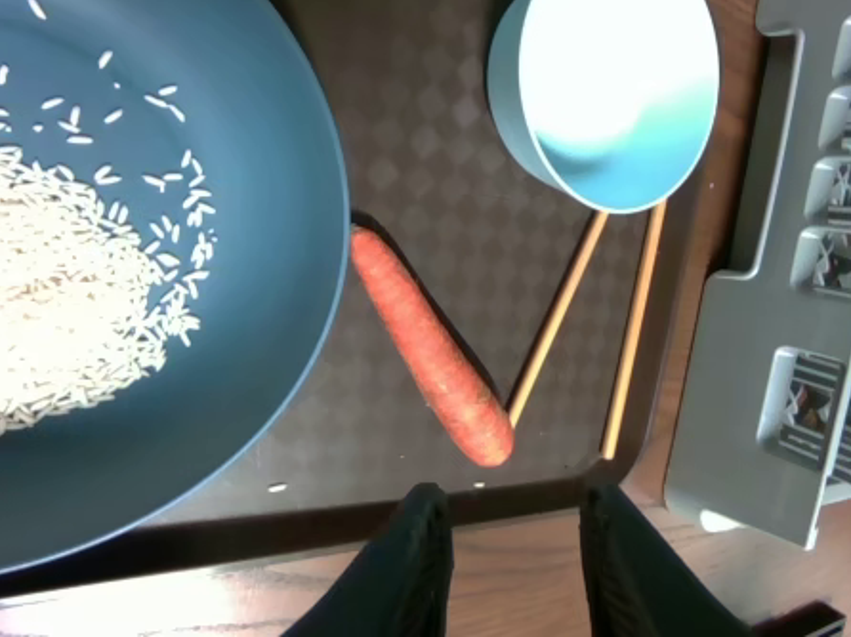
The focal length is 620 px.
In the camera picture, the jaws need to travel toward the light blue cup at (x=601, y=77) by going up.
Right now, the blue bowl at (x=18, y=500) is 18 cm from the gripper tips.
In the gripper's forward direction, the gap from the tips to the carrot measures 16 cm.
The arm's lateral step to align the jaws with the rice at (x=29, y=277) is 16 cm left.
